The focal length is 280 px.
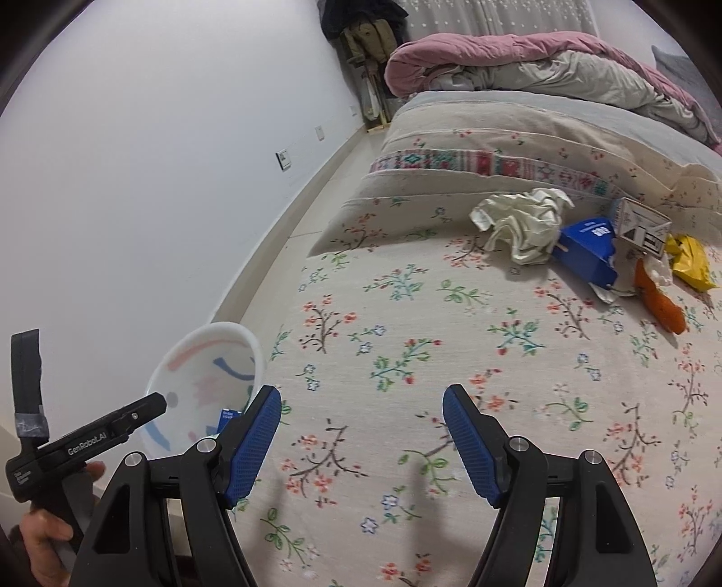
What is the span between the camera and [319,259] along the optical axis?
296 mm

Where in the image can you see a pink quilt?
(497, 50)

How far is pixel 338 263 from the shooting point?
0.284 meters

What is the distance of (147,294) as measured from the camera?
51.2cm

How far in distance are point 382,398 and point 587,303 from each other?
18.0cm

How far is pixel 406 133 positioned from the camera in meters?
0.236

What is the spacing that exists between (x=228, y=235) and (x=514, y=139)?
31.91 inches

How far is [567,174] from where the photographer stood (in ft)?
0.647

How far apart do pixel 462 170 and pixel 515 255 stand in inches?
3.66

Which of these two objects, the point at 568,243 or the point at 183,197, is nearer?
the point at 568,243

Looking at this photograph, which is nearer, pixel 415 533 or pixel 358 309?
pixel 415 533

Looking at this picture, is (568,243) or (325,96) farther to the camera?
(325,96)

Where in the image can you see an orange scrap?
(661, 303)

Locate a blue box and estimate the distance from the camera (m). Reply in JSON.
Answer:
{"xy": [587, 253], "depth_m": 0.162}

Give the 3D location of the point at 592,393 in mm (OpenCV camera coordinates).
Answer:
(148, 49, 129)

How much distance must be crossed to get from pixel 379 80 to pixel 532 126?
2511 mm

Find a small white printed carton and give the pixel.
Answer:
(641, 224)

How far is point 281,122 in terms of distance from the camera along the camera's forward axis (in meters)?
0.993

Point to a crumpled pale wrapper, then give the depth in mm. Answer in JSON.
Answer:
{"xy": [524, 221], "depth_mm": 198}

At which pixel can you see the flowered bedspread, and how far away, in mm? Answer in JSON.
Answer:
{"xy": [451, 339], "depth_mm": 191}

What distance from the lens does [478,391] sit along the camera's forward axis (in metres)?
0.160

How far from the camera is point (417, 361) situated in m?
0.187

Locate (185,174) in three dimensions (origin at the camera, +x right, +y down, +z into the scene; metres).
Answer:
(-0.494, -0.402, 0.587)
